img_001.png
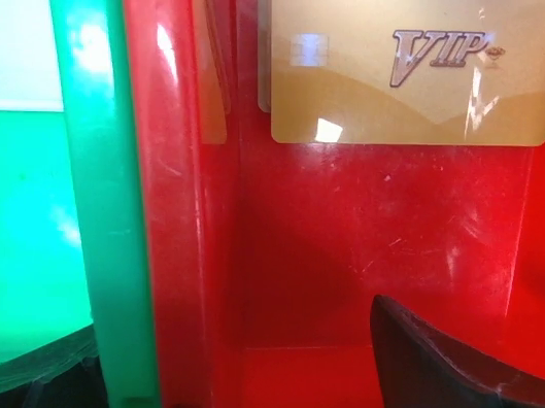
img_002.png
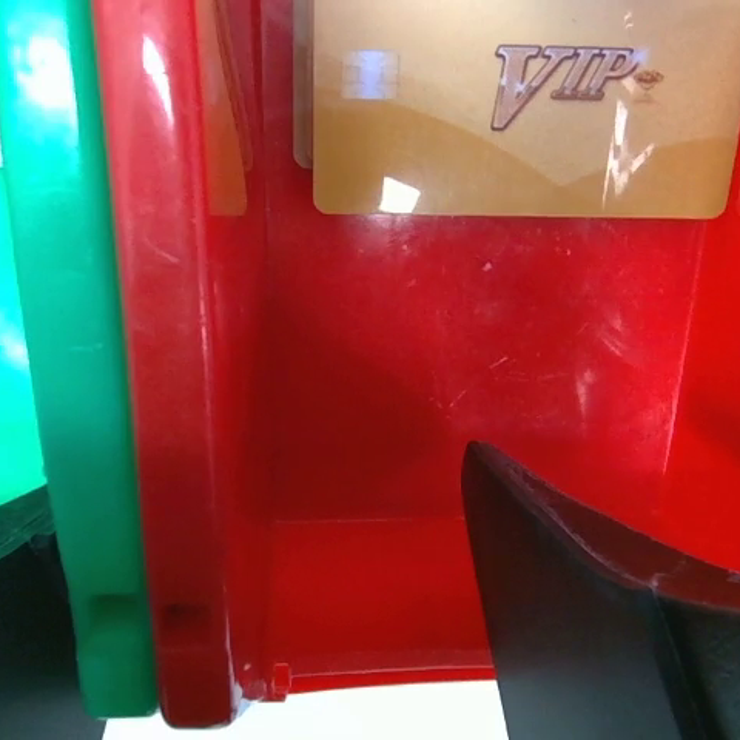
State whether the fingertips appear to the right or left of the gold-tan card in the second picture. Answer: left
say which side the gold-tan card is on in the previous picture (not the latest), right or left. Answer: right
